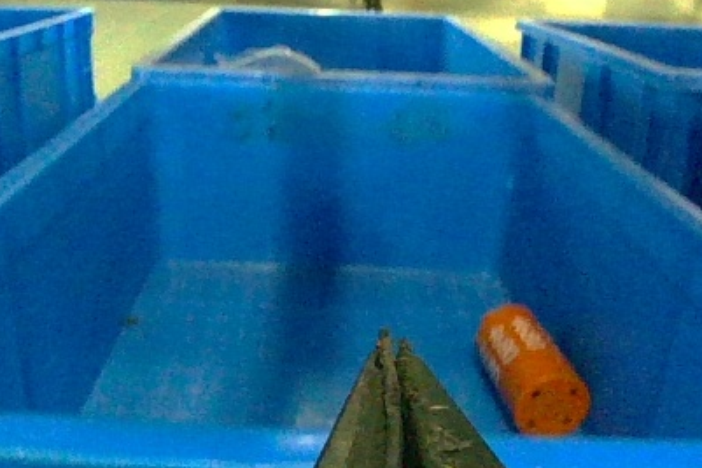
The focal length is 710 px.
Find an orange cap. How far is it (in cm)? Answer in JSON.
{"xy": [531, 367], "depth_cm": 40.1}
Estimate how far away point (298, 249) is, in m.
0.596
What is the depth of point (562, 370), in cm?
39.4
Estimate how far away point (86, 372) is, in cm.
42.6
